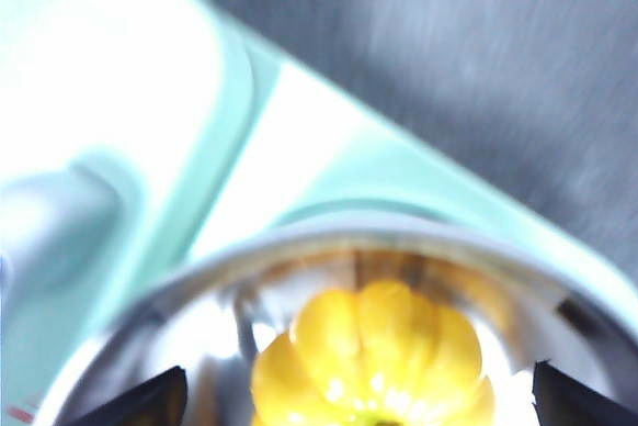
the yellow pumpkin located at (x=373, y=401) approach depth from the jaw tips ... 0.4 inches
